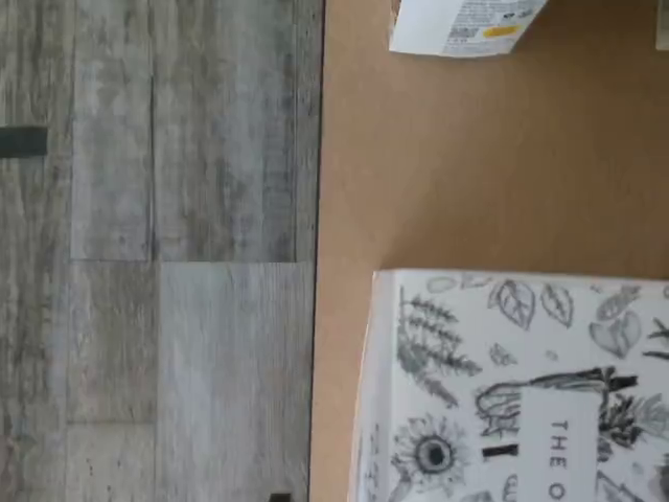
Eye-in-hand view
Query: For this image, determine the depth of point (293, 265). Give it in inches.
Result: 14.9 inches, roughly.
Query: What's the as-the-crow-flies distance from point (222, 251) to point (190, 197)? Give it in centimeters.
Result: Close to 3.8 centimeters.
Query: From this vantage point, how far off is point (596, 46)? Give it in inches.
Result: 11.9 inches or so.
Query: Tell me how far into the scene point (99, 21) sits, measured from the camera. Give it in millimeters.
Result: The camera is 381 millimeters from point (99, 21).
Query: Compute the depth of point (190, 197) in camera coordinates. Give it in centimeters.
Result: 37.9 centimeters from the camera.
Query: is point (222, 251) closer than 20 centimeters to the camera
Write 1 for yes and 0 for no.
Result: 0
